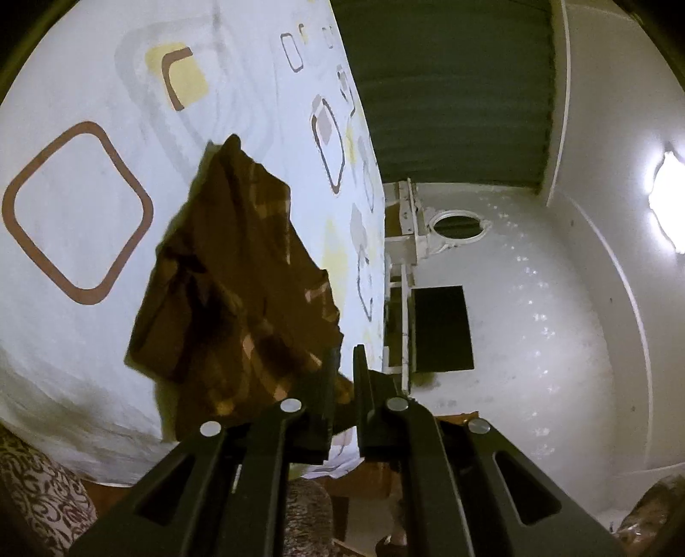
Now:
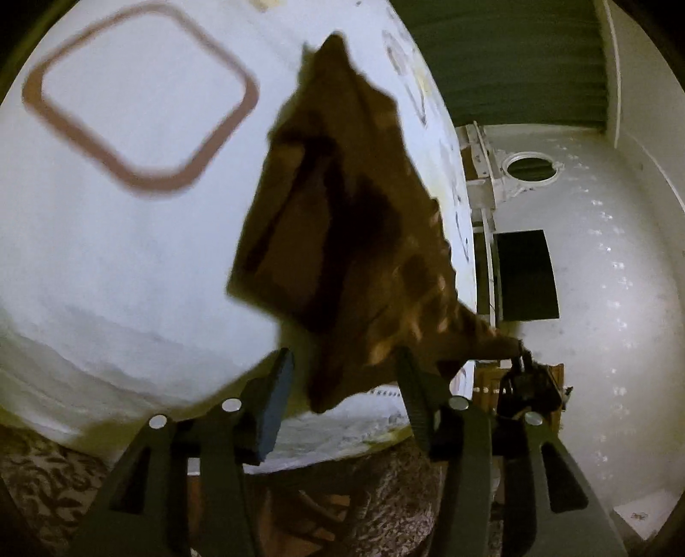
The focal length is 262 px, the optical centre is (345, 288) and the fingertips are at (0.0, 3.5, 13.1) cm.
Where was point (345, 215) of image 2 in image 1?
[202, 310]
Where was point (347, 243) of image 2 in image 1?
[201, 330]
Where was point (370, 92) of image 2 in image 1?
[257, 187]
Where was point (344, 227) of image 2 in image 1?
[200, 319]
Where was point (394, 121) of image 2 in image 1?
[280, 210]
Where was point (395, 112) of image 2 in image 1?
[286, 199]
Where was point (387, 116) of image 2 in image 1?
[273, 205]
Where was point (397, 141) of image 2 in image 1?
[279, 229]
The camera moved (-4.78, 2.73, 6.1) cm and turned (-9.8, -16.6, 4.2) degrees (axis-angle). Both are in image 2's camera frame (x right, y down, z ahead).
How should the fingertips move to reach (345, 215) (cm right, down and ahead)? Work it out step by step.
In image 1: (202, 310)
Lens distortion: too large to triangulate
Depth ≈ 13.6 cm
Right of the camera = (x − centre x) × depth ÷ focal length = (345 − 345) × 13.6 ÷ 262 = 0.0 cm
Down from the camera = (y − centre y) × depth ÷ focal length = (215 − 288) × 13.6 ÷ 262 = -3.8 cm
Offset = (right, down, depth) − fingertips = (0.0, -3.8, 13.6) − (0.0, 3.5, 13.1) = (0.0, -7.3, 0.5) cm
Between the fingers? no
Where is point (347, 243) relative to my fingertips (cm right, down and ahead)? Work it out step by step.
In image 1: (201, 330)
Lens distortion: too large to triangulate
Depth ≈ 13.6 cm
Right of the camera = (x − centre x) × depth ÷ focal length = (347 − 345) × 13.6 ÷ 262 = 0.1 cm
Down from the camera = (y − centre y) × depth ÷ focal length = (243 − 288) × 13.6 ÷ 262 = -2.3 cm
Offset = (right, down, depth) − fingertips = (0.1, -2.3, 13.6) − (0.0, 3.5, 13.1) = (0.1, -5.8, 0.5) cm
Between the fingers? no
